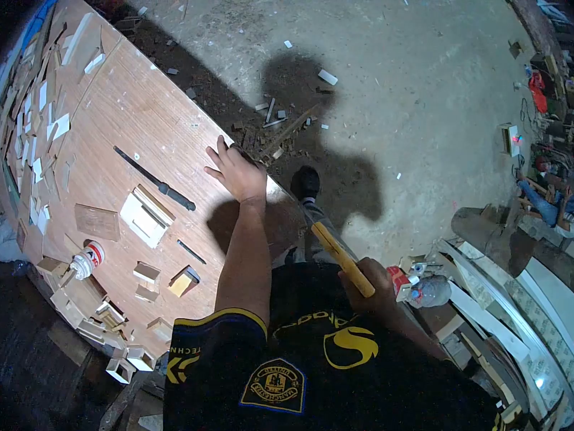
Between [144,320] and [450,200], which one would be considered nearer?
[144,320]

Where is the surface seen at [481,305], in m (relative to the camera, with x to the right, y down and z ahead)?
(1.790, 0.819, 1.311)

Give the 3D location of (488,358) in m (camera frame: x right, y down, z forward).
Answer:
(1.749, 1.252, 0.978)

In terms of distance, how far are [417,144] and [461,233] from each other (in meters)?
0.97

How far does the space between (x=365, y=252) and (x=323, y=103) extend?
1043mm

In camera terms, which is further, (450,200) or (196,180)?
(450,200)

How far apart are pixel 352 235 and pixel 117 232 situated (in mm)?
1335

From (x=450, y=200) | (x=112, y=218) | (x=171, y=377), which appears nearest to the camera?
(x=171, y=377)

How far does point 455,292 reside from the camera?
153.6 centimetres

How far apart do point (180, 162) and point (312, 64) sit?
3.250 feet

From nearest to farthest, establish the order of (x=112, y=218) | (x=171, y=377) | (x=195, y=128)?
(x=171, y=377), (x=195, y=128), (x=112, y=218)

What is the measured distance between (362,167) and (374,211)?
1.061 ft

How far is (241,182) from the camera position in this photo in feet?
1.53

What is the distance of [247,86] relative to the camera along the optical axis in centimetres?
107.7

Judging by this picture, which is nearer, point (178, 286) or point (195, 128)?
point (195, 128)

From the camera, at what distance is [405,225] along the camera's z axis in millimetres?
1490

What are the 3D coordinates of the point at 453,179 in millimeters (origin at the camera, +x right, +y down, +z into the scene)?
(1336, -303, 1391)

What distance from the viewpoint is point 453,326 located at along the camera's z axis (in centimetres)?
150.4

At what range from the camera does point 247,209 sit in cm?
43.4

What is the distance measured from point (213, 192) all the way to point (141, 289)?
42.6cm

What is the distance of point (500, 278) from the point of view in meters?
1.28

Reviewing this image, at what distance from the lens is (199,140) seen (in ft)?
1.56

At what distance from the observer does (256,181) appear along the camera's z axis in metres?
0.46
